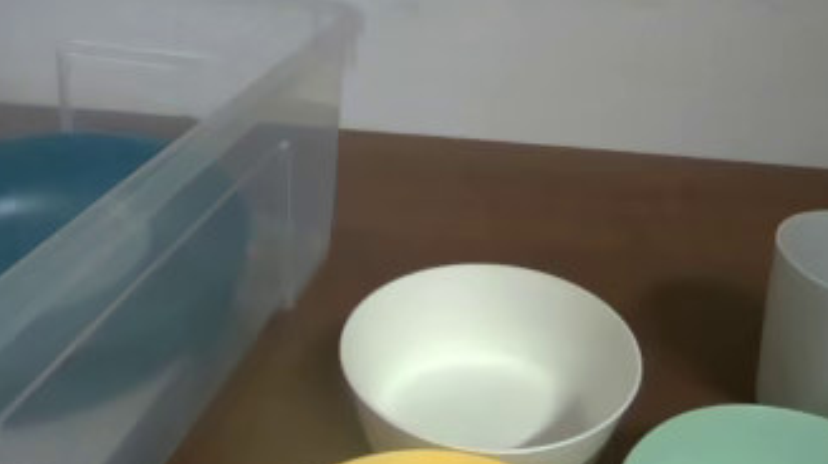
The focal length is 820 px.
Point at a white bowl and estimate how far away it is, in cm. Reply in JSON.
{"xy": [490, 354], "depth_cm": 38.0}
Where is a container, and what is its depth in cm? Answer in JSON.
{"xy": [193, 44], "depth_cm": 44.0}
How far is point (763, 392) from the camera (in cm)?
36.1
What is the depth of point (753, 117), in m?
0.594
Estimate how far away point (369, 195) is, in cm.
53.6
